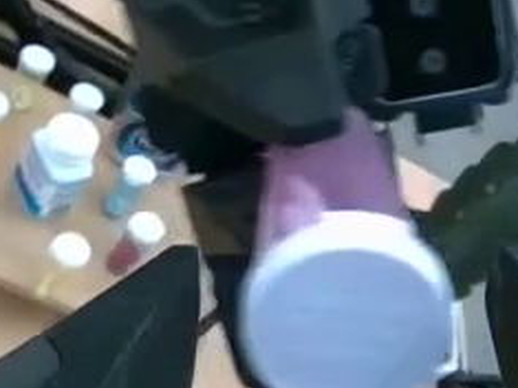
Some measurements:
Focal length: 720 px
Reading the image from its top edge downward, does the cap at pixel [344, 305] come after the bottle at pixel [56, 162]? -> yes
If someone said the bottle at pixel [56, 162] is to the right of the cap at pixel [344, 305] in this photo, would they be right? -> no
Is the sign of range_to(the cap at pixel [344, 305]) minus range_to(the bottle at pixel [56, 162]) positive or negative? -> negative
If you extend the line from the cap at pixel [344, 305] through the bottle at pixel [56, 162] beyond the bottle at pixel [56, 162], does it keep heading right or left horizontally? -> left
